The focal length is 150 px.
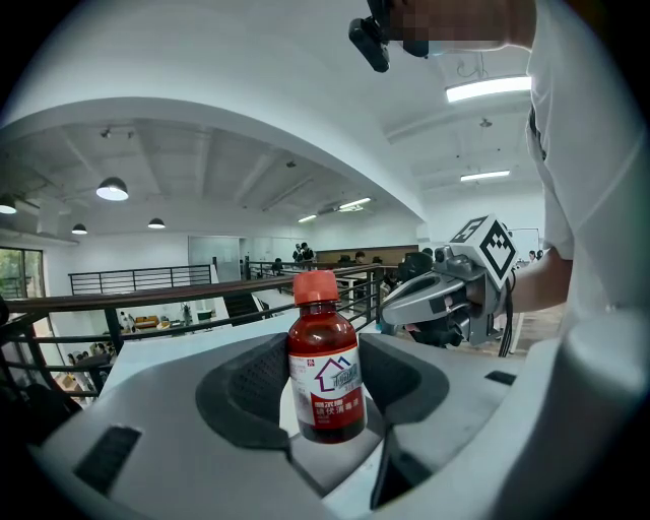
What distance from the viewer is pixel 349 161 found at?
1601mm

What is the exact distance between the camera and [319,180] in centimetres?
435.7

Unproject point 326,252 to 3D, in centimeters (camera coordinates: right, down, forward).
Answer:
(5.5, -30.7, 639.7)

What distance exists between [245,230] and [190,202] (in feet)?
7.902

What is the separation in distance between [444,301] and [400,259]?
217.57 inches

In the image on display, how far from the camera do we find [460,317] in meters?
0.166

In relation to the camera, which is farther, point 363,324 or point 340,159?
point 363,324

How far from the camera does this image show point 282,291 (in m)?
4.333

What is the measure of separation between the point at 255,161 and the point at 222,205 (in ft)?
9.771

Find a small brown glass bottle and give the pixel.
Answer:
(326, 376)

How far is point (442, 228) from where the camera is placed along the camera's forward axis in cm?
406.1

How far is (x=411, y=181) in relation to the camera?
346.6 cm

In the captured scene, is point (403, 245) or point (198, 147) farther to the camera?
point (403, 245)

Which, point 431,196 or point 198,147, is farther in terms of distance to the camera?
point 431,196

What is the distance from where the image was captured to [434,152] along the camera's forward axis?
9.069ft

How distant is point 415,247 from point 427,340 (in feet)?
14.142

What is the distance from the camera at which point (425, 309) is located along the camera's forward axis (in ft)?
0.506

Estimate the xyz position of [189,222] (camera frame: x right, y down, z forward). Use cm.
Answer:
(-502.0, -136.4, 451.4)
